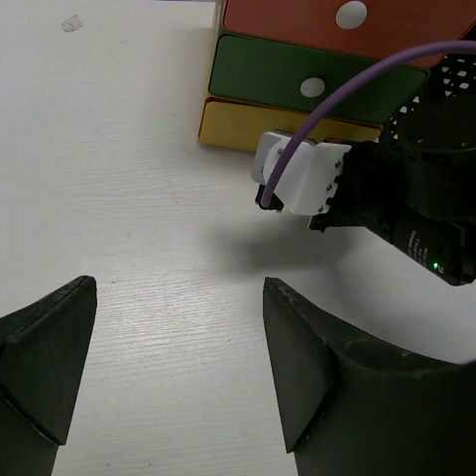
Euclidean distance to the drawer box at pixel <396, 25> from fingertips:
11 inches
